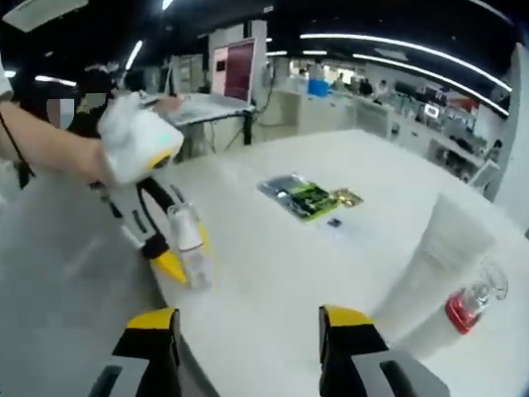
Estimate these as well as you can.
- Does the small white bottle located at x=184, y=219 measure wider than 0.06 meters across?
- no
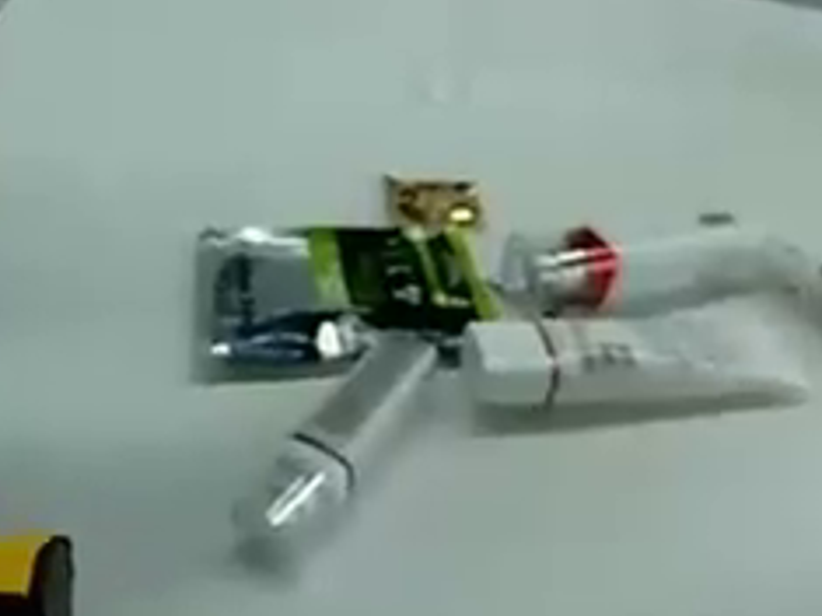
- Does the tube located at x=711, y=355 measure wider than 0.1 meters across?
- no
